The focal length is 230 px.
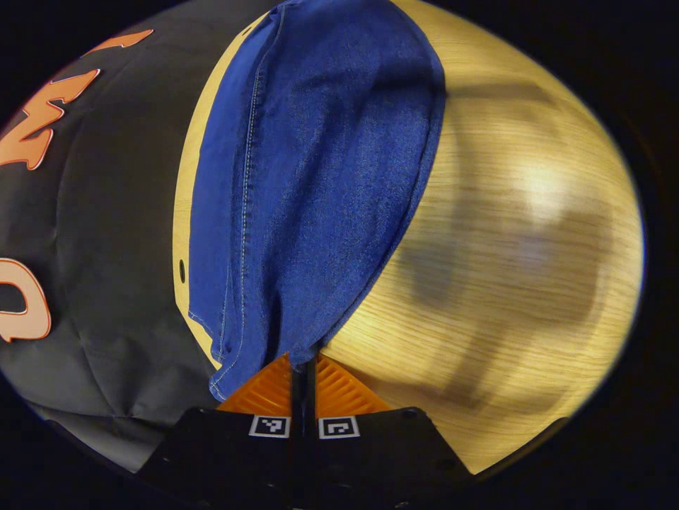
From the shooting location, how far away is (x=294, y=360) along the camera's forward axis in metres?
0.119

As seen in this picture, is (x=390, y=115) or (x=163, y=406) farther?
(x=163, y=406)

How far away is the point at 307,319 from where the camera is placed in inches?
5.36

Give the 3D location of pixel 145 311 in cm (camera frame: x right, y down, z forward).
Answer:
(-50.3, 17.0, 41.5)

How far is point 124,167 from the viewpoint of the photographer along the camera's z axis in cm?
30.5

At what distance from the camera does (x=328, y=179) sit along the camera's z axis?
11.6cm

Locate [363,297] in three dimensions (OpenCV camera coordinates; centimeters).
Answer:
(1.3, 2.5, 11.5)

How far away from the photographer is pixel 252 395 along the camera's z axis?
0.079 m

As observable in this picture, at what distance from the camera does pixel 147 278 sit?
16.62 inches

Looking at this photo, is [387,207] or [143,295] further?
[143,295]

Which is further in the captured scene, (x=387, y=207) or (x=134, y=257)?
(x=134, y=257)

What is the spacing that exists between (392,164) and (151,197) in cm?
57.3

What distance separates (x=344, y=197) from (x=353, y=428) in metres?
0.114

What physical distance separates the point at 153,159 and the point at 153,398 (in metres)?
0.759

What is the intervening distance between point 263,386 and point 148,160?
598mm

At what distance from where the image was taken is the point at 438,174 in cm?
8.6

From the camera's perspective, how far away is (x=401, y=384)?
4.05 inches

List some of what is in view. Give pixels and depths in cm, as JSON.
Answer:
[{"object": "cuffs", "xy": [247, 354], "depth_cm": 18.0}]
